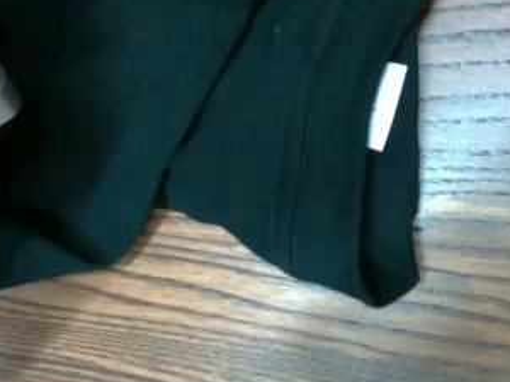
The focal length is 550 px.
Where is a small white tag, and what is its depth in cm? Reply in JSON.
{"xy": [391, 82], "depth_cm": 17.7}
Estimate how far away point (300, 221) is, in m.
0.187
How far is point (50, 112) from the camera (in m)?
0.208
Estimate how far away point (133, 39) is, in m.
0.197
